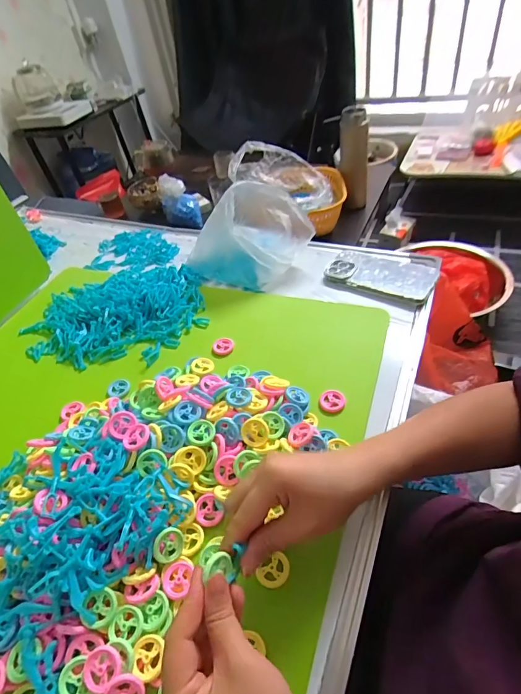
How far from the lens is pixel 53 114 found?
1.340 m

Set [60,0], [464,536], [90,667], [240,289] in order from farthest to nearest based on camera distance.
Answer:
[60,0] > [240,289] > [464,536] > [90,667]

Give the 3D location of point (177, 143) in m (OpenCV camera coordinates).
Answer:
(-0.378, -0.932, 1.820)

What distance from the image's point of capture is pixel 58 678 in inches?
12.08

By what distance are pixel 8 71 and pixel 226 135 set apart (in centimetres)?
74.4

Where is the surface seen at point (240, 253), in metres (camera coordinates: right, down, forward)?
(-0.031, -0.144, 0.618)

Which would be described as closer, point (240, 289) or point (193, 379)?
point (193, 379)

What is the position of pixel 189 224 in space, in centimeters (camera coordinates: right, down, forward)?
(-18.1, -31.0, 101.1)

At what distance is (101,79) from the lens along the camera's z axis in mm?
1567

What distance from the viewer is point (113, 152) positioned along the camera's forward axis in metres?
1.808

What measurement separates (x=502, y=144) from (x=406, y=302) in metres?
1.136

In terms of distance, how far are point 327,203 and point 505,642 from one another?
753 mm

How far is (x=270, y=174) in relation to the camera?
964 millimetres

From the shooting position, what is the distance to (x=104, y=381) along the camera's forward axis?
0.542m

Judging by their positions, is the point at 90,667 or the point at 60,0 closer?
the point at 90,667

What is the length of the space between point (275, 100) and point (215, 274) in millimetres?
1192

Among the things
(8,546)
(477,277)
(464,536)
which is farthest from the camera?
(477,277)

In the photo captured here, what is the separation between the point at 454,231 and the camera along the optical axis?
1.441 meters

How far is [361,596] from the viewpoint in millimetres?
338

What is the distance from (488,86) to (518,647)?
1747mm

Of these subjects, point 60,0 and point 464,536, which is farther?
point 60,0

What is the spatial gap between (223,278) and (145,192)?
1.927 ft

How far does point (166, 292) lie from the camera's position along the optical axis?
0.614 metres
